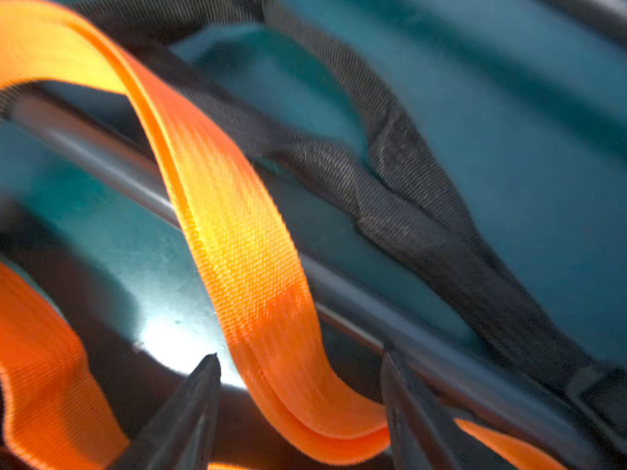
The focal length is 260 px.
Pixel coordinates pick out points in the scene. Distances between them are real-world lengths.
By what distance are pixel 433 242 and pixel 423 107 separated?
6.5 cm

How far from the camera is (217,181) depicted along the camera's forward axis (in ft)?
0.25

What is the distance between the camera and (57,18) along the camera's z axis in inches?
2.71

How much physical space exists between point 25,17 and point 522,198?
0.21 meters

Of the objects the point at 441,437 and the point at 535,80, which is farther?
the point at 535,80

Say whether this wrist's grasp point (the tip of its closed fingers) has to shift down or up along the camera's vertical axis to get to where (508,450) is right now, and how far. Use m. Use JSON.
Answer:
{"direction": "down", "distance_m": 0.022}

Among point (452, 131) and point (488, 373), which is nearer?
point (488, 373)

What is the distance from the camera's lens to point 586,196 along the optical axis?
0.14 metres

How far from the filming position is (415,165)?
0.13 m

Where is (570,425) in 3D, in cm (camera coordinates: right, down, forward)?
(8.8, 6.2, 10.1)

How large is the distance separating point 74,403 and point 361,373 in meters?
0.12

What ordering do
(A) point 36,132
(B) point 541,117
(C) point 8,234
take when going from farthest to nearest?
1. (B) point 541,117
2. (C) point 8,234
3. (A) point 36,132

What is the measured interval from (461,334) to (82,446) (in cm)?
16.5

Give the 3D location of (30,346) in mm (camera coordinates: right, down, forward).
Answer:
(-106, 39, 91)

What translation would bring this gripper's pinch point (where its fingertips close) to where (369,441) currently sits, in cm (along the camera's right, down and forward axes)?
(2.2, 1.7, -0.3)

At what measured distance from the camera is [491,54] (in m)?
0.14

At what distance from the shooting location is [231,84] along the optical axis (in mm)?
130

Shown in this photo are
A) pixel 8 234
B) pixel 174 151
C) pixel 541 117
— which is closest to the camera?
pixel 174 151

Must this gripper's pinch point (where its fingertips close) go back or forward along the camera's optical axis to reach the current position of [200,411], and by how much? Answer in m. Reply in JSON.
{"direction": "back", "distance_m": 0.026}

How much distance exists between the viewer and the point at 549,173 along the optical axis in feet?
0.47

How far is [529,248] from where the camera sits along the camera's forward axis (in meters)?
0.14

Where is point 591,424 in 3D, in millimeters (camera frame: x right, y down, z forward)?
(97, 62, 104)

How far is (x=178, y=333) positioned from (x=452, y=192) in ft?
0.47

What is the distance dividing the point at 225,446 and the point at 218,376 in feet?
0.19

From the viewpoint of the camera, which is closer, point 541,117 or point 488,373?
point 488,373

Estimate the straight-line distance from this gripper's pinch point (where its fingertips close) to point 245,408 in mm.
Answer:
47

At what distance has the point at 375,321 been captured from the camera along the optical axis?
0.10m
